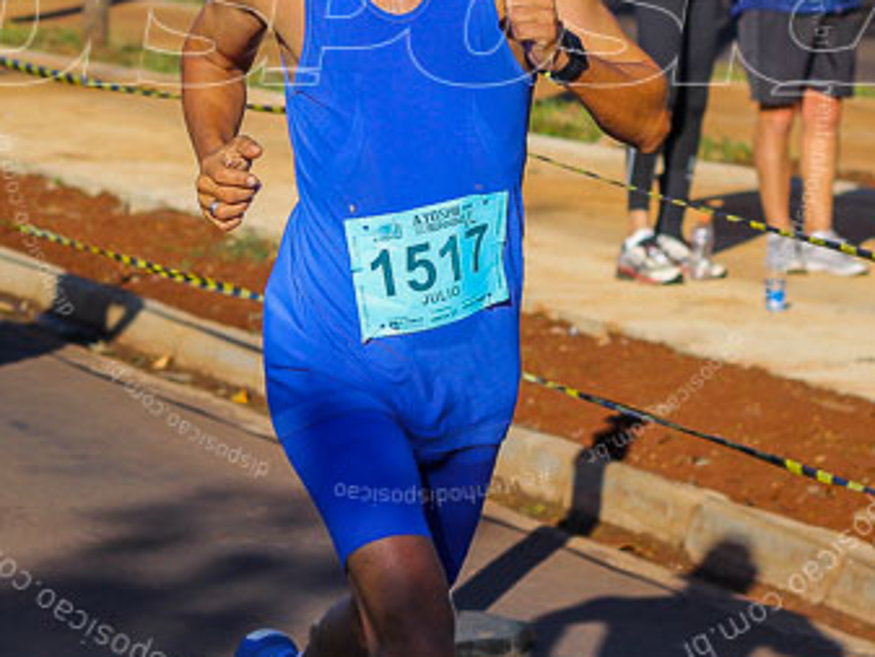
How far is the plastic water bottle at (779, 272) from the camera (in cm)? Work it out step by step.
Edge pixels: (779, 233), (779, 312)
Actual size ≈ 27.2 cm
Apparent size = 312 - 233 = 79 px
Focal length ≈ 2780 px
Depth = focal length * actual size / apparent size = 2780 * 27.2 / 79 = 957.2 cm
